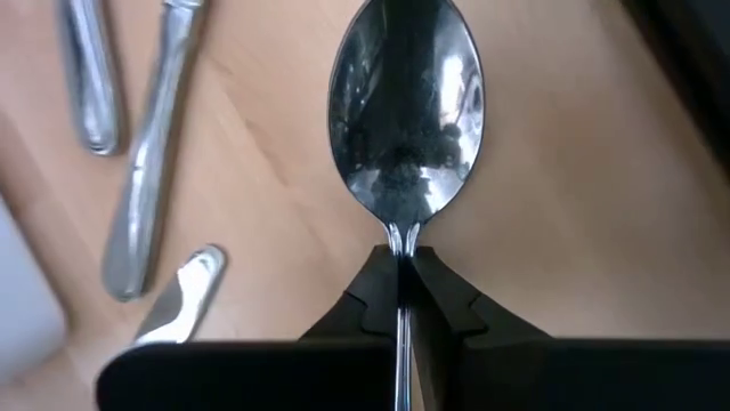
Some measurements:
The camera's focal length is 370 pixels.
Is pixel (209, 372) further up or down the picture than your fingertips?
down
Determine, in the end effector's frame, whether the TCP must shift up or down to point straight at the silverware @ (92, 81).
up
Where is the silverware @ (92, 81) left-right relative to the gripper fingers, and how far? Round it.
left 10 centimeters
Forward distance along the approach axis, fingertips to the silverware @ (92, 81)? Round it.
4 centimeters
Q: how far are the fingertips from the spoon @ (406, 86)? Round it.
5 centimeters
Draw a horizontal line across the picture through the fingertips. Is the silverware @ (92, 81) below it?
no
